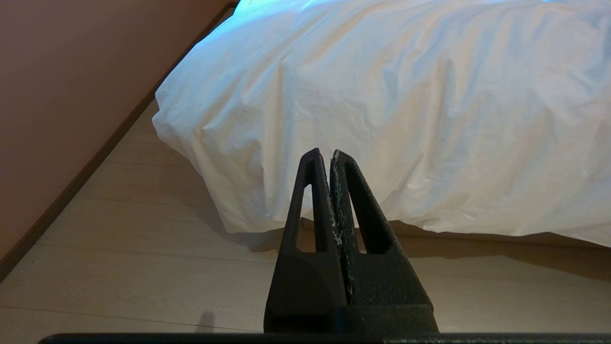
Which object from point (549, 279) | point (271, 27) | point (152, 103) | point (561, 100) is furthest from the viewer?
point (152, 103)

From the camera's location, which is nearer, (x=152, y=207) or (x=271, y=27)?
(x=271, y=27)

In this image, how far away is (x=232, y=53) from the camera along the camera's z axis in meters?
0.638

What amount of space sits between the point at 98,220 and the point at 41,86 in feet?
1.576

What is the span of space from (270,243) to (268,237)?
0.023 m

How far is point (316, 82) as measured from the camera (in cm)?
57.8

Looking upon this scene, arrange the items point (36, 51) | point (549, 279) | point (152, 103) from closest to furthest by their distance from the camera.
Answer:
point (549, 279) → point (36, 51) → point (152, 103)

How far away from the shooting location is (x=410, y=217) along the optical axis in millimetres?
605

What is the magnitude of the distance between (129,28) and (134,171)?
711 millimetres

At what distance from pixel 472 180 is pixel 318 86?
33.3 cm

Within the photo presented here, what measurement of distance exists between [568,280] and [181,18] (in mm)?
2241

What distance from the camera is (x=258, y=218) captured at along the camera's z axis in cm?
74.8

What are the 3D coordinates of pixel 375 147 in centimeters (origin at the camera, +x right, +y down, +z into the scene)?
(12.3, -4.7, 56.8)

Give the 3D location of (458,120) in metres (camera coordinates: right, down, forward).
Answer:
(0.270, -0.096, 0.556)

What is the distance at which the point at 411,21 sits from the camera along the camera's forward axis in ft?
2.042

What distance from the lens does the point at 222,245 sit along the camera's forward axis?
1000 millimetres

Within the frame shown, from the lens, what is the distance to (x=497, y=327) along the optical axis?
0.807m

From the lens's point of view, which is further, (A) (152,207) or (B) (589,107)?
(A) (152,207)

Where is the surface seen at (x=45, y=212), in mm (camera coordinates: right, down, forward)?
(-904, 136, 1047)

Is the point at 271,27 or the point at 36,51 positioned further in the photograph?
the point at 36,51

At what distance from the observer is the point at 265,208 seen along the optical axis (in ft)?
2.212

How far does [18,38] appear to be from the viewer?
36.88 inches

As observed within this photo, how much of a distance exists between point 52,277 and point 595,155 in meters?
1.413
